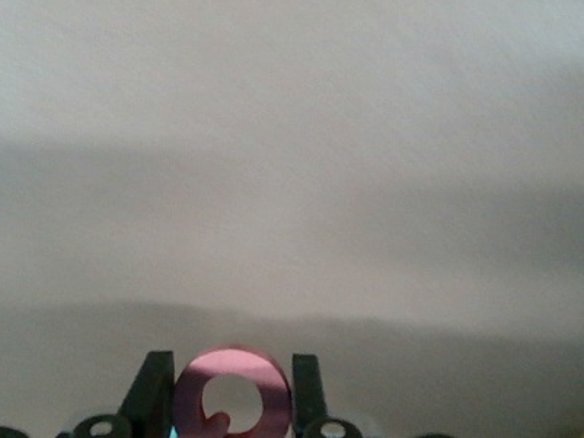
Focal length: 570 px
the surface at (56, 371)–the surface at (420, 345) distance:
14.2cm
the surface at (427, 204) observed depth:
21.5cm
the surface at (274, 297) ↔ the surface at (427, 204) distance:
6.8cm
